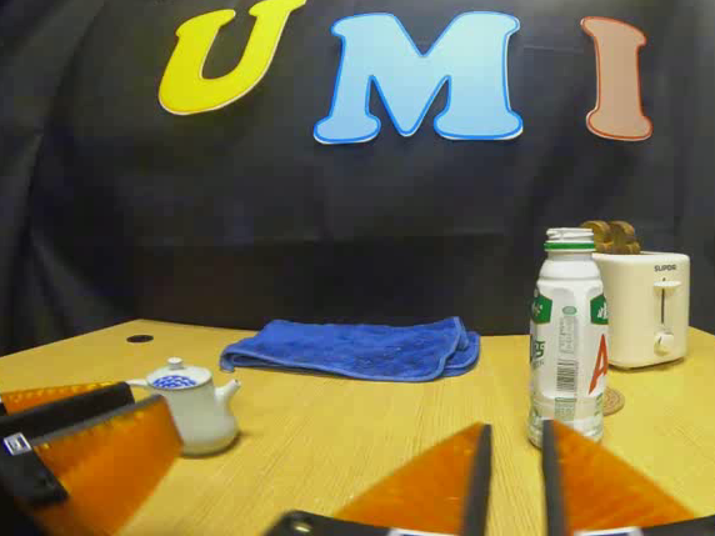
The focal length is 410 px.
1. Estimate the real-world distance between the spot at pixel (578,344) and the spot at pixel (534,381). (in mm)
52 mm
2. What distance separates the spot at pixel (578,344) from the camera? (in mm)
245 mm
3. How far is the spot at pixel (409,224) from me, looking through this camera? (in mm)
654 mm
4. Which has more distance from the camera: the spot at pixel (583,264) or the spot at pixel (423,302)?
the spot at pixel (423,302)
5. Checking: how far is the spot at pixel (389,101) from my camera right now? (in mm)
636 mm
